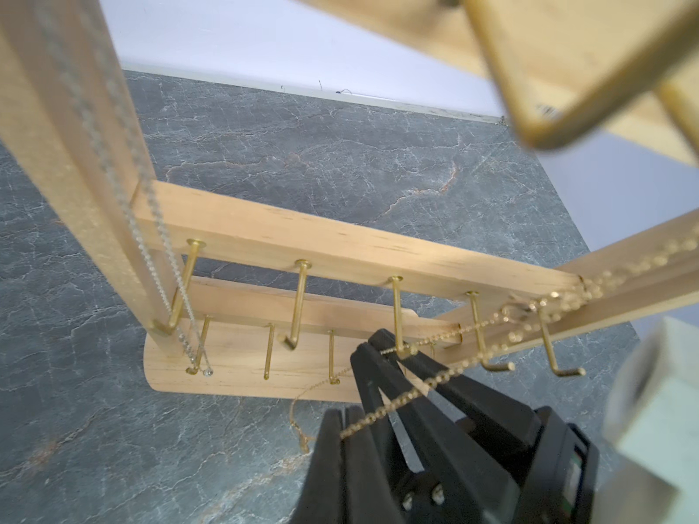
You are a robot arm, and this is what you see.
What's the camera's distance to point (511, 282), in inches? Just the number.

5.4

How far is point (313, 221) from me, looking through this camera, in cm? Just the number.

11.3

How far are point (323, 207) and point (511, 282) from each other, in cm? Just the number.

24.8

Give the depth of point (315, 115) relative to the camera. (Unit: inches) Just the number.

16.1

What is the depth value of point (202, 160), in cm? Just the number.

31.6

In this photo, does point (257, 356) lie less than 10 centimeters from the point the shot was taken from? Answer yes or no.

no

